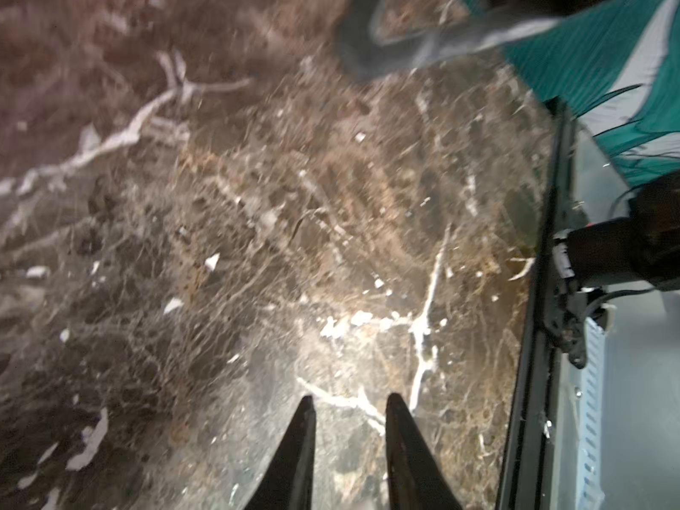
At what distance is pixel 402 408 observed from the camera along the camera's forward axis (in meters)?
0.084

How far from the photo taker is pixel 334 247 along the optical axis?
201mm

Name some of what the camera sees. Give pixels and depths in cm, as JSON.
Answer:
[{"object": "black rail", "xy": [536, 309], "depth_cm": 28.9}]

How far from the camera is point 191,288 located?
0.156 m

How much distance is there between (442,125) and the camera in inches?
11.61

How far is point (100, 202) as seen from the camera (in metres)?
0.146

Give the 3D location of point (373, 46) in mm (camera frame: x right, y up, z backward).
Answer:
(11, 64, -91)

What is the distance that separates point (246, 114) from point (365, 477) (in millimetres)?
229

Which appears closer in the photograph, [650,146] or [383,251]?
[383,251]

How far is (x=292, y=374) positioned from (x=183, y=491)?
66 millimetres

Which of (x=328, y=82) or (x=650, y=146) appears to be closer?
(x=328, y=82)

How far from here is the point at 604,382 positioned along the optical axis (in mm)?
312

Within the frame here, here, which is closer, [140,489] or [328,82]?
[140,489]

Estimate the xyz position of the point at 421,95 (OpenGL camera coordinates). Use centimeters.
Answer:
(8.6, 15.6, -29.1)

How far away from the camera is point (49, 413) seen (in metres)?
0.123

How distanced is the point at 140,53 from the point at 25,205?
102 millimetres

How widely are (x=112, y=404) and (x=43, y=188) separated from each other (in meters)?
0.099

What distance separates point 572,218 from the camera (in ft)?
1.166
